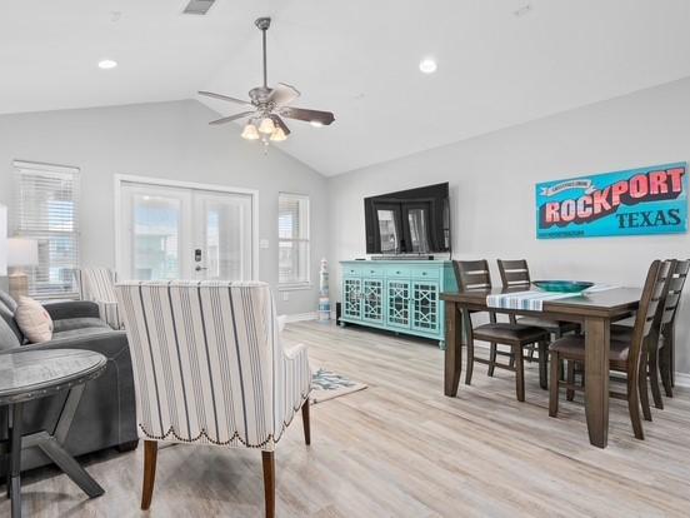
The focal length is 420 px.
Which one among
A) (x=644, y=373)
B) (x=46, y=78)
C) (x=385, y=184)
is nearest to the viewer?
(x=644, y=373)

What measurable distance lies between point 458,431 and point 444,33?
3.01m

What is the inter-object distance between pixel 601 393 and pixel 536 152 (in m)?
2.73

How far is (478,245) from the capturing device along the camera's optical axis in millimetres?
4851

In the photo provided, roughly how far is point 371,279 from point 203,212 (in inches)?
96.8

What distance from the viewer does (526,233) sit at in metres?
4.41

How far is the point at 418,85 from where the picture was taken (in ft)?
14.0

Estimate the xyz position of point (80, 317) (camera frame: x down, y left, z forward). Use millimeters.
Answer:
(528, 2402, 3767)

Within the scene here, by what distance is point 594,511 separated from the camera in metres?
1.76

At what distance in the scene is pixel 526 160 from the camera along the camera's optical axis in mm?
4400

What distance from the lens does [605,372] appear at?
2.31m

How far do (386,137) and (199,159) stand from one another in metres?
2.48

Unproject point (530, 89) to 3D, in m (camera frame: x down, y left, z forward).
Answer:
(-1.54, -1.69, 3.94)

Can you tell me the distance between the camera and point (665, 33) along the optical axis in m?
3.07

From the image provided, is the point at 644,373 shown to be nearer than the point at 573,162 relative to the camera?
Yes

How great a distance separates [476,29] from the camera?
3.37m

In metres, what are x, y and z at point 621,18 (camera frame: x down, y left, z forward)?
(-1.67, -1.91, 3.02)

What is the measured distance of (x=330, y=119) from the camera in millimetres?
3359

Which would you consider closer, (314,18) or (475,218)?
(314,18)

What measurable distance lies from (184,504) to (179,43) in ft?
11.6

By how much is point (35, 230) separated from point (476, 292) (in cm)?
445

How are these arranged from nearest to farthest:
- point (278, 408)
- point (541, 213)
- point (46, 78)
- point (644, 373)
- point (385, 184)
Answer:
point (278, 408) < point (644, 373) < point (46, 78) < point (541, 213) < point (385, 184)

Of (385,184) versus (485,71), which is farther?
(385,184)
